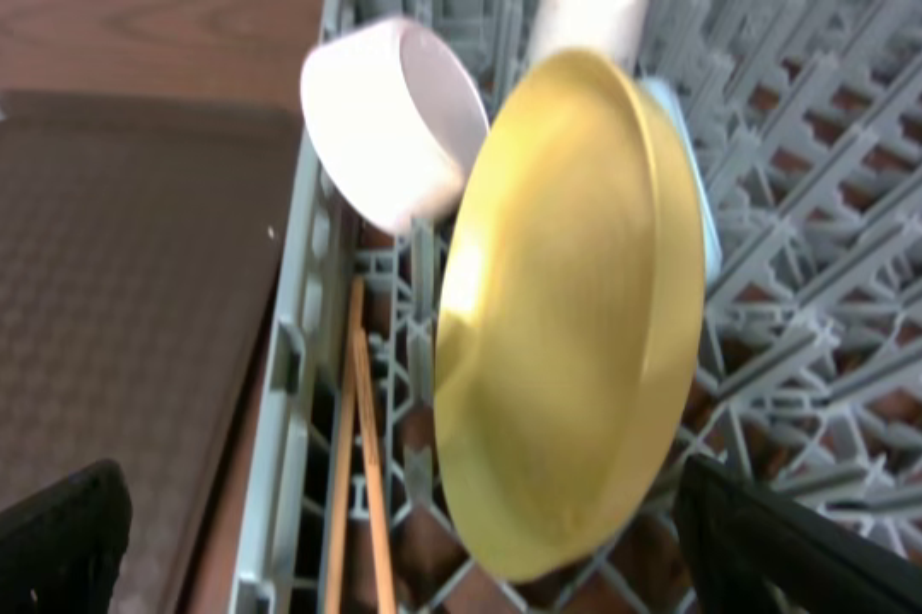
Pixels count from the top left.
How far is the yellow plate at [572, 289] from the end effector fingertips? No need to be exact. 0.14 m
